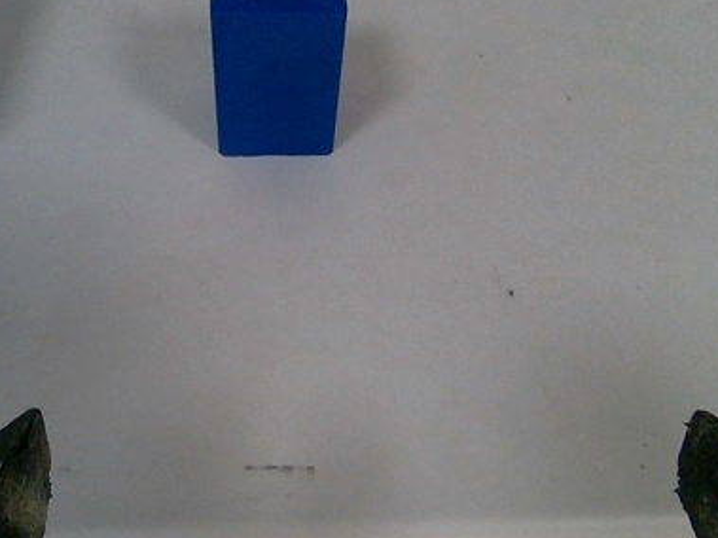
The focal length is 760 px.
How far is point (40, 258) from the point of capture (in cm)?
26.0

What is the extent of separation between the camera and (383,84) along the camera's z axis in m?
0.334

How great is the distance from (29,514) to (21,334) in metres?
0.168

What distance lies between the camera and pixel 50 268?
0.844 feet

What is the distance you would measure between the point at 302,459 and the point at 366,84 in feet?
0.577

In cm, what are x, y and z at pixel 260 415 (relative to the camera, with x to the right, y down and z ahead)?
(-3.1, 4.6, 23.3)

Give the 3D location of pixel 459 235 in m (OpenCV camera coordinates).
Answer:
(0.037, -0.012, 0.285)

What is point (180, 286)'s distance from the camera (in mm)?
259

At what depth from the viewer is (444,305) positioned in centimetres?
26.5

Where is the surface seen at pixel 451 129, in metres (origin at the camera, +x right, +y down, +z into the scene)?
(0.038, -0.059, 0.321)

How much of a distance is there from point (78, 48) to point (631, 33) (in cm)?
26.2

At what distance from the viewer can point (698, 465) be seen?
10.3cm

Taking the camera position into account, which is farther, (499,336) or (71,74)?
(71,74)

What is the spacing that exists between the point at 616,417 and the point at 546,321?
3.9cm

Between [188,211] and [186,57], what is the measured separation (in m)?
0.093

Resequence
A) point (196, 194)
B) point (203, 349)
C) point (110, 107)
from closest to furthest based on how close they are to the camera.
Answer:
point (203, 349)
point (196, 194)
point (110, 107)

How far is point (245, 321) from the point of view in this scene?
0.253m

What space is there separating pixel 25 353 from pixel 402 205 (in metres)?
0.146

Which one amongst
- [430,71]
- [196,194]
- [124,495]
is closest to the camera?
[124,495]

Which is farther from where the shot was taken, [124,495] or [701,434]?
[124,495]

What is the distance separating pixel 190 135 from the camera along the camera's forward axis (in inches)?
11.95

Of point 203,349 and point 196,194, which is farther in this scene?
point 196,194

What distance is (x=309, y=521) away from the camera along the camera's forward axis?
0.216 meters
